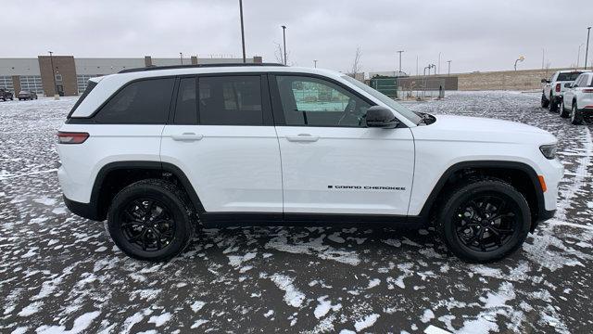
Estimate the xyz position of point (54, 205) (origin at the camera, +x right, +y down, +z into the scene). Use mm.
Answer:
(-3527, 560, 5758)

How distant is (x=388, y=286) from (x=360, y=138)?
4.20ft

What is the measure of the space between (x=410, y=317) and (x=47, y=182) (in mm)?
6779

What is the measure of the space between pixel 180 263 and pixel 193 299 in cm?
70

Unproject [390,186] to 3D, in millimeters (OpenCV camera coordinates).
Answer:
(847, 171, 3562)

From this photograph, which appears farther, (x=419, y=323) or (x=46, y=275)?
(x=46, y=275)

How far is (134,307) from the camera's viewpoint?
3.12 m

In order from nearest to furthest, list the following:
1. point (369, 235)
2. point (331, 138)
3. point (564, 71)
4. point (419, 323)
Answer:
point (419, 323), point (331, 138), point (369, 235), point (564, 71)

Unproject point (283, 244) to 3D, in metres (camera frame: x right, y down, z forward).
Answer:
(-0.14, 0.82, 4.21)

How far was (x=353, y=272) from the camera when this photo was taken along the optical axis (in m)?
3.58

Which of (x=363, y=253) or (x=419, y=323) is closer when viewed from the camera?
(x=419, y=323)

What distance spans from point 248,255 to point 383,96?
207 centimetres

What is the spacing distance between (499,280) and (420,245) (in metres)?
0.87

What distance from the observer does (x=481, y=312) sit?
295 cm

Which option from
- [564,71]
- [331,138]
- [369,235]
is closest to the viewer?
[331,138]

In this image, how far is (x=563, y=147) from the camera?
29.1 feet

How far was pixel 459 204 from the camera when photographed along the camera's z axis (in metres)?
3.53

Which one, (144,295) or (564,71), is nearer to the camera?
(144,295)

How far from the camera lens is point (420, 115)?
4.23 meters

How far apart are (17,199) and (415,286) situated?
598cm

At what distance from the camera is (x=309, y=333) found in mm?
2758

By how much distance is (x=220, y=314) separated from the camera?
3004 mm

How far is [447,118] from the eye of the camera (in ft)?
13.8
